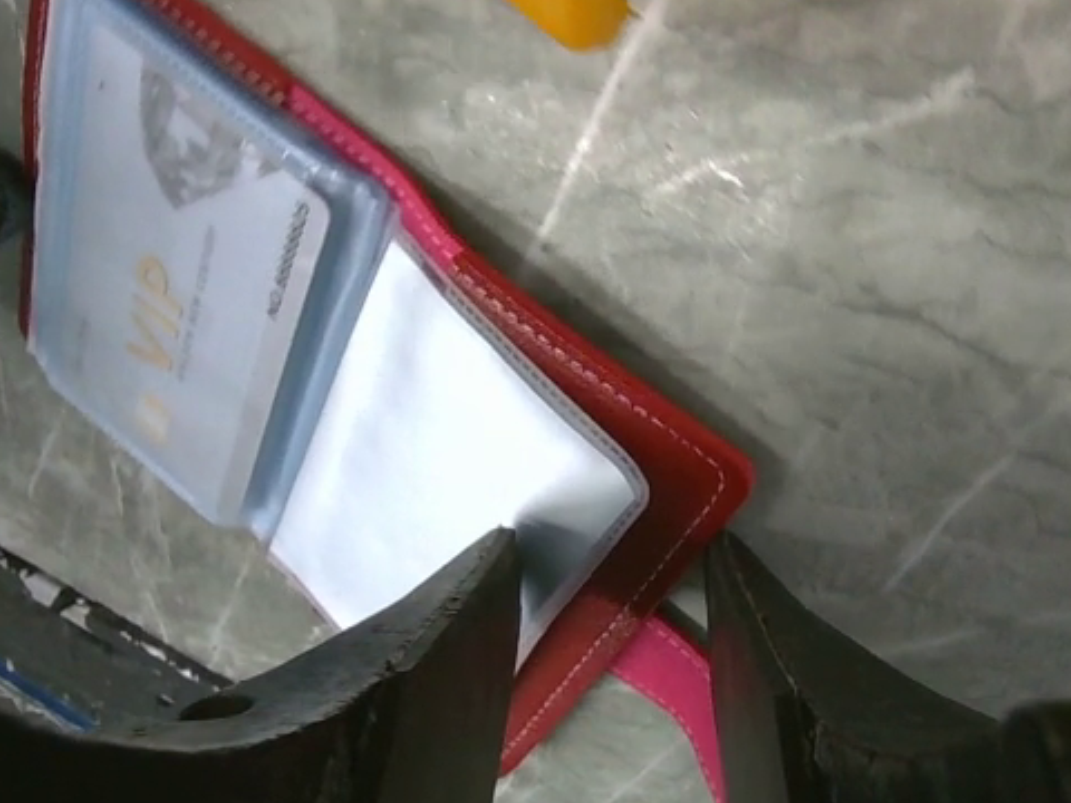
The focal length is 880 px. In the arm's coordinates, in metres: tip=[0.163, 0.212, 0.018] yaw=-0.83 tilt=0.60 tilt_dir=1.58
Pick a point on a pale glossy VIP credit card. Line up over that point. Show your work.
Pale glossy VIP credit card: at (184, 235)
Spot straight below the gripper: (611, 552)
Gap right in the image ~ -0.085 m
Gap up in the image ~ 0.046 m
Image right, in the arm's axes = (cos(yaw), sin(yaw)) = (cos(-0.83), sin(-0.83)) = (0.675, -0.738)
Image up, in the arm's axes = (-sin(yaw), cos(yaw)) = (0.738, 0.675)
Move = gap right * image right + gap up * image up = -0.085 * (0.675, -0.738) + 0.046 * (0.738, 0.675) = (-0.023, 0.094) m
New position = tip + move = (0.163, 0.212) + (-0.023, 0.094) = (0.140, 0.306) m
Length of the move = sqrt((-0.023)**2 + 0.094**2) = 0.097 m
Lined up before moving (within 0.02 m)? 0.097 >= 0.02, so no
